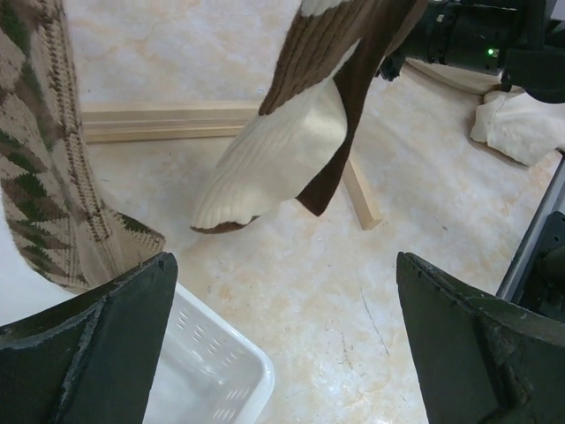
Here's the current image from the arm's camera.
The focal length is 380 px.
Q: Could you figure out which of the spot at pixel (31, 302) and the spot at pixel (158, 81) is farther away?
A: the spot at pixel (158, 81)
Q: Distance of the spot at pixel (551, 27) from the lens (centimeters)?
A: approx. 30.7 cm
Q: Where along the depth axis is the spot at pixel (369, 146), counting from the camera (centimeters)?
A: approx. 46.7 cm
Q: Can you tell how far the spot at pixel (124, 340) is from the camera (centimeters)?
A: approx. 10.2 cm
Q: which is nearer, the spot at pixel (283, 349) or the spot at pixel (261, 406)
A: the spot at pixel (261, 406)
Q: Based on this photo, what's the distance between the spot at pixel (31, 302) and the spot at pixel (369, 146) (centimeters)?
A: approx. 37.7 cm
